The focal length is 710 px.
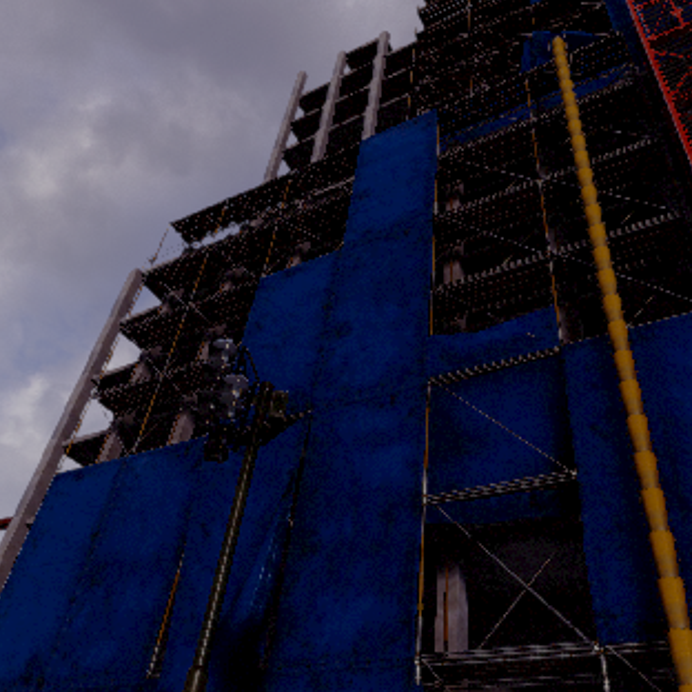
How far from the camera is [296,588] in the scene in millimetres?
18847

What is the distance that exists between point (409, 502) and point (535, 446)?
11.8 feet

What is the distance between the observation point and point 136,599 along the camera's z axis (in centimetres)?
2152

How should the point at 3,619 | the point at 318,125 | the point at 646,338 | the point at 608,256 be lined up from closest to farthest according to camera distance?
the point at 646,338 → the point at 608,256 → the point at 3,619 → the point at 318,125

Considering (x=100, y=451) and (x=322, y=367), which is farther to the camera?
(x=100, y=451)

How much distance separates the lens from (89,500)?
25.9 m

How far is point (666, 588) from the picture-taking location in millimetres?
13760

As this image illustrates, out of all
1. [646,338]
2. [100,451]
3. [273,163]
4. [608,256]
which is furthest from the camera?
[273,163]

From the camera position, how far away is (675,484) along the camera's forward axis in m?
15.6

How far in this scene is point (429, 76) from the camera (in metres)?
47.3

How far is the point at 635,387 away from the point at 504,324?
15.7 ft

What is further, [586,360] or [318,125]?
[318,125]

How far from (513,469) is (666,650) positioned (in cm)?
548

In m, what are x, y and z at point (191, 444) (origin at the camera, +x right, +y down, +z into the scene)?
(-5.38, 3.42, 25.02)

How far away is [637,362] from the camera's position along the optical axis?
18043 millimetres

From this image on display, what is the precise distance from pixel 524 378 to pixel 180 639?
11722 millimetres

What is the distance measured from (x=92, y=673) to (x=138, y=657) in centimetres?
167

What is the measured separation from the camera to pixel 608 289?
63.4 feet

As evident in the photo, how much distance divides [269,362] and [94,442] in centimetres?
1180

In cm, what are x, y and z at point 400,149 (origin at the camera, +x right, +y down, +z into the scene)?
(244, -875, 3116)

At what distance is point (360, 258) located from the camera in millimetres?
27224

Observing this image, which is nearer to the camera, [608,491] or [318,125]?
[608,491]

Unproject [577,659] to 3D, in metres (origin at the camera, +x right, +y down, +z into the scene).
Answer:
(4.87, 6.55, 15.13)
